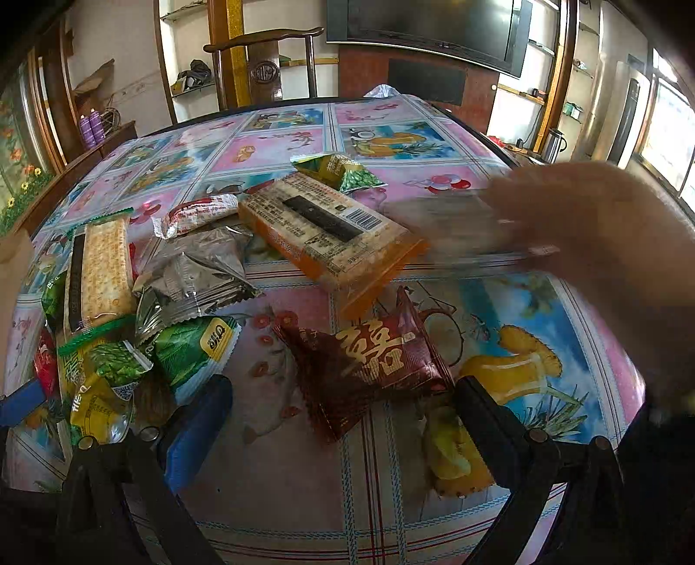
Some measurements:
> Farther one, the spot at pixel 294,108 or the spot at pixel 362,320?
the spot at pixel 294,108
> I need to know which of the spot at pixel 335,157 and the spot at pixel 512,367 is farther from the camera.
the spot at pixel 335,157
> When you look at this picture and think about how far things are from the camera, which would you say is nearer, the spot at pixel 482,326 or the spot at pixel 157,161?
the spot at pixel 482,326
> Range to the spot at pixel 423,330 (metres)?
~0.105 meters
